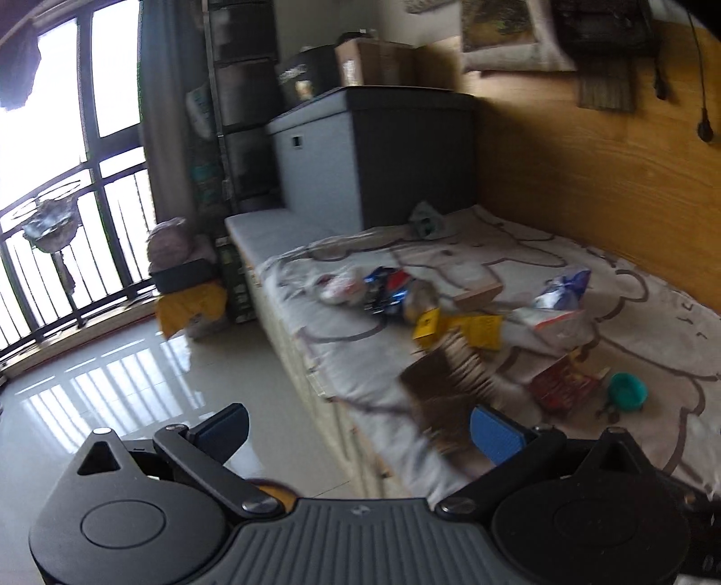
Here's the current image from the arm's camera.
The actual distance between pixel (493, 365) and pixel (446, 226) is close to 45.0 centimeters.
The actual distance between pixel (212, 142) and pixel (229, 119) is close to 47.5 centimeters.
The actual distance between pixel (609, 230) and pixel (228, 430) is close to 73.0 centimeters.
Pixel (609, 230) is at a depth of 52.4 centimeters.
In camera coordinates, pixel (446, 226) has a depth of 71.4 centimeters.
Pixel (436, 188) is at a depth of 74.8 centimeters.
